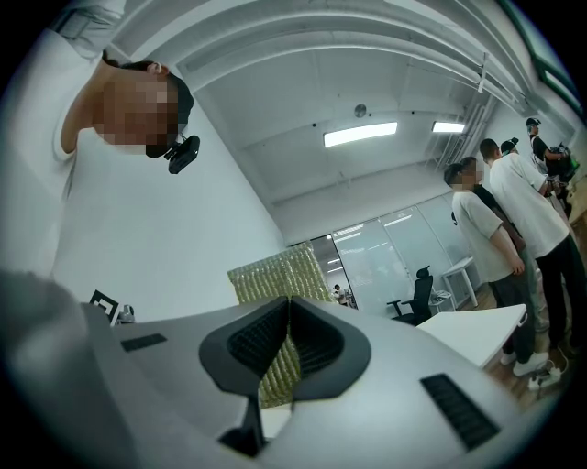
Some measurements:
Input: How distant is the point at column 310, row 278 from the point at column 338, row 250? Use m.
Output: 2.69
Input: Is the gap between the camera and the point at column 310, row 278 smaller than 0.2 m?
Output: Yes.
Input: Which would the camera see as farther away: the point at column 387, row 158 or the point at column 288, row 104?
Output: point at column 387, row 158
